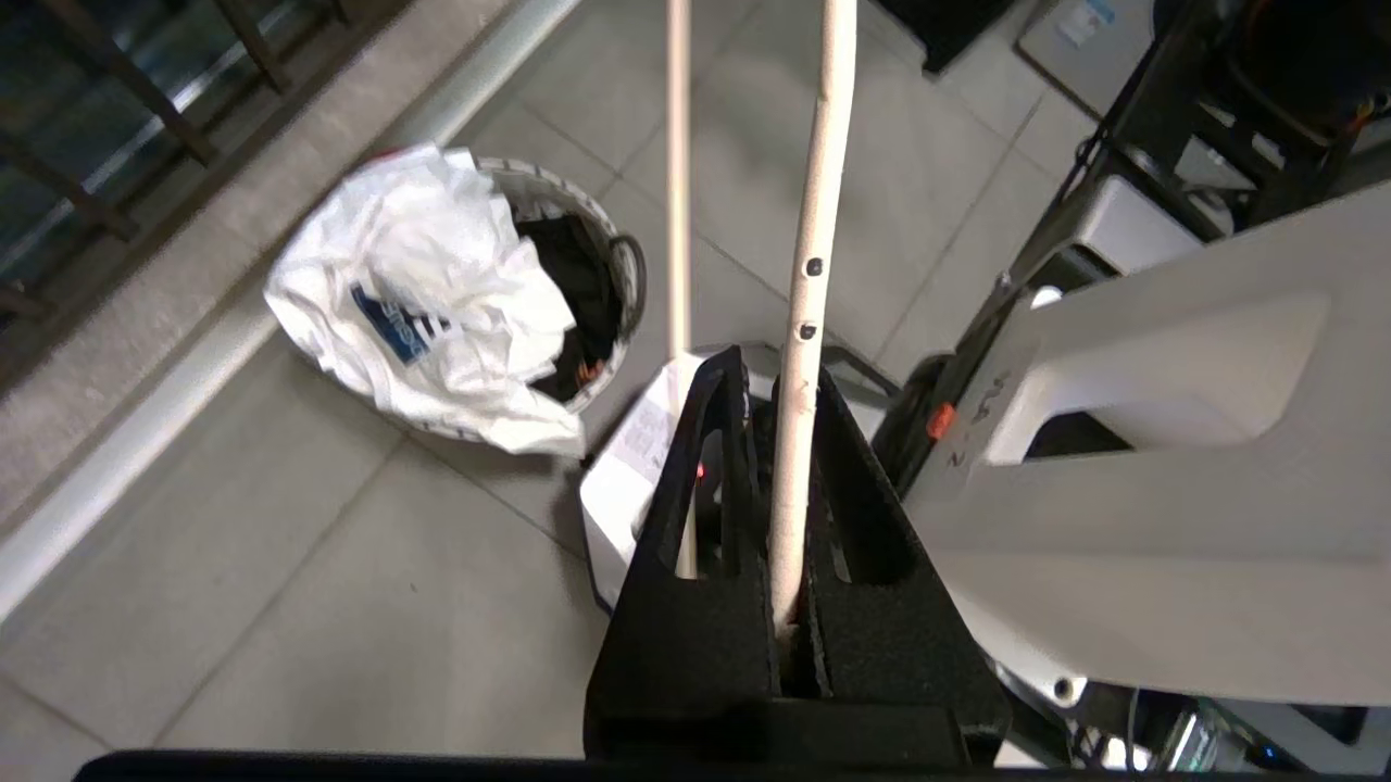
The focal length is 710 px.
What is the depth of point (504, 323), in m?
0.852
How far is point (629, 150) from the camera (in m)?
1.362
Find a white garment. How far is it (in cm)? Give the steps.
Pixel: (413, 297)
Edges: (343, 180), (508, 451)
Span in the image = sqrt((508 - 343)^2 + (451 - 180)^2) = 317 px
True span: about 37.4 cm
Distance = focal length * true span / span in the image = 710 * 37.4 / 317 = 83.8 cm
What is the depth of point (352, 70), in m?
0.991
